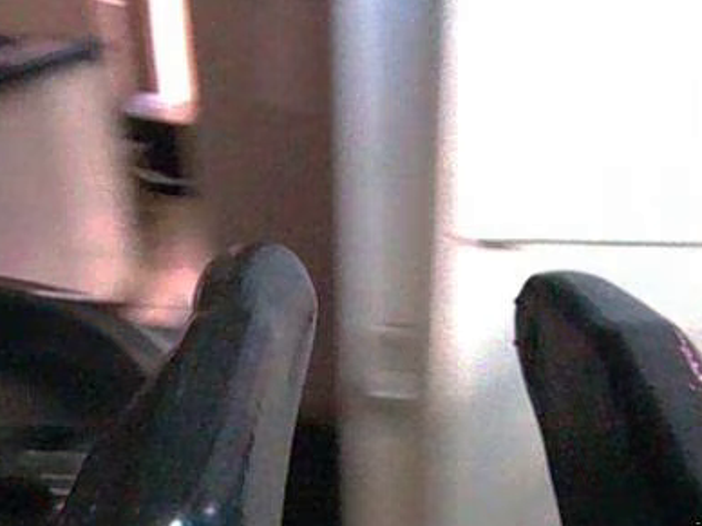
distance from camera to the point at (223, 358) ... 2.8 inches
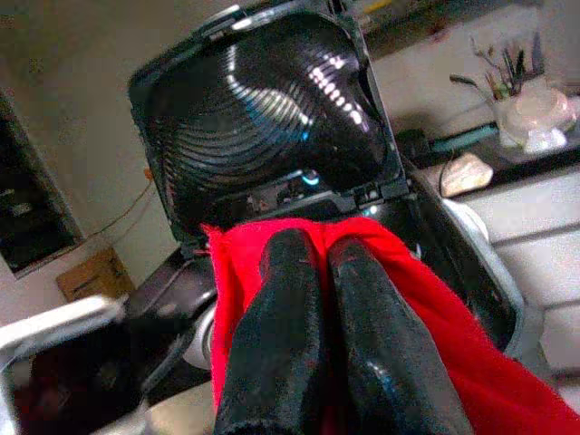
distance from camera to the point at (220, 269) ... 4.4 inches
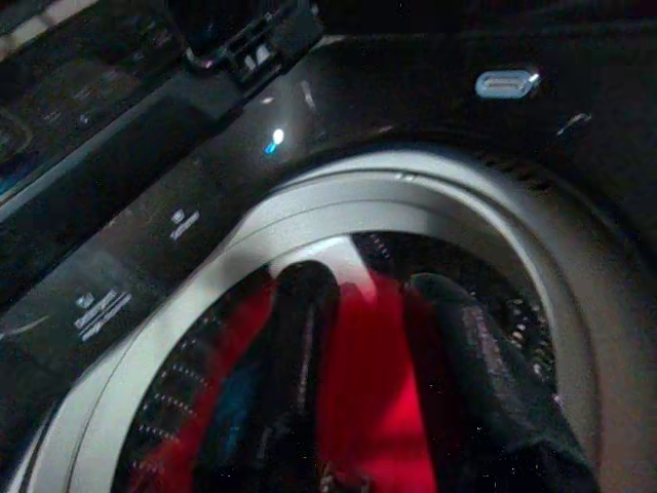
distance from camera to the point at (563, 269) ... 10.3 inches
